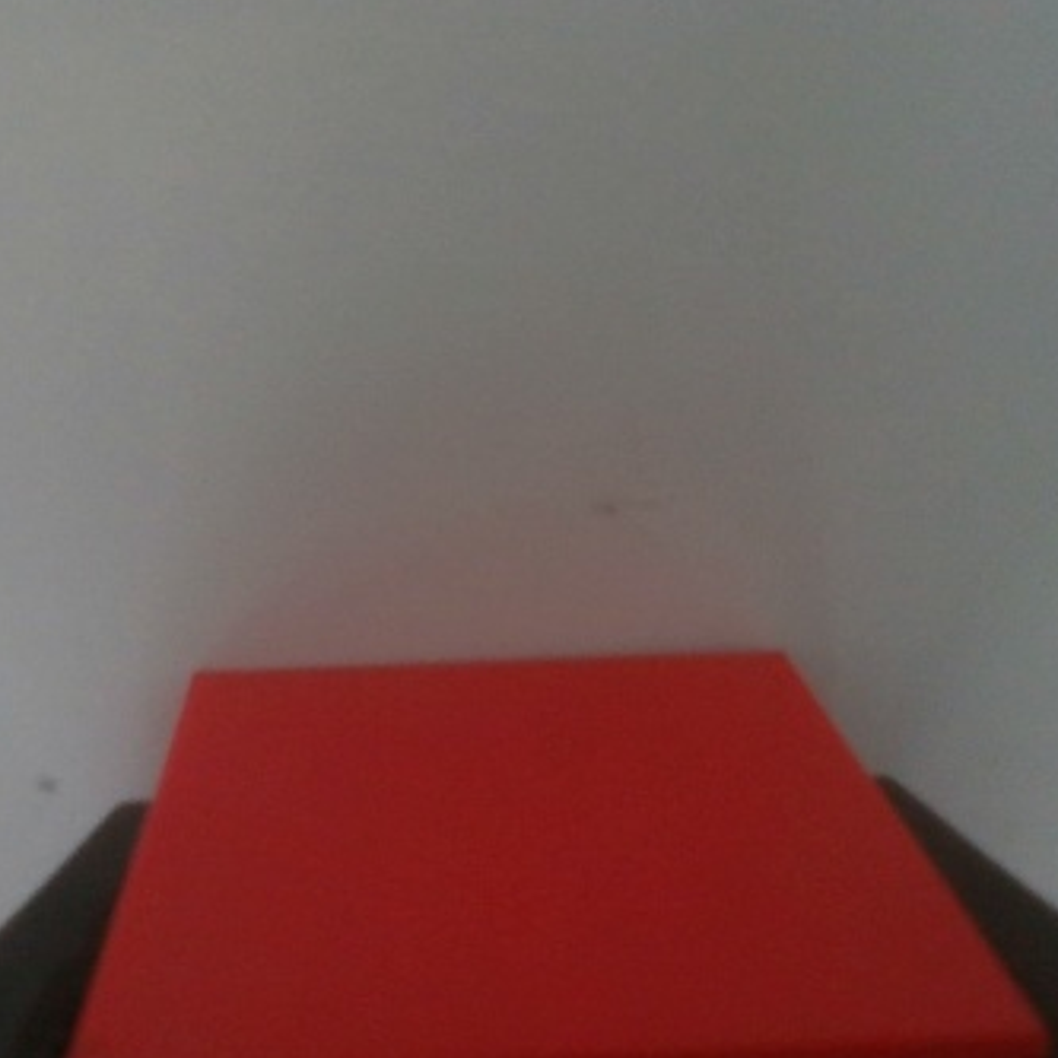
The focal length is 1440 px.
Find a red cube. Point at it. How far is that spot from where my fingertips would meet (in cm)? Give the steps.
Where the fingertips would meet: pixel (518, 920), depth: about 11.9 cm
Red cube: pixel (529, 884), depth: about 9.5 cm
Ahead = object depth - fingertip depth = 9.5 - 11.9 = -2.4 cm
Right of the fingertips: about 0.0 cm
Down from the fingertips: about -0.9 cm
Total distance = sqrt(ahead^2 + right^2 + down^2) = sqrt((-2.4)^2 + 0.0^2 + (-0.9)^2) = 2.6 cm
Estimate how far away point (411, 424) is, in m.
0.118
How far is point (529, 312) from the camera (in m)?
0.116
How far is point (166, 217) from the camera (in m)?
0.112
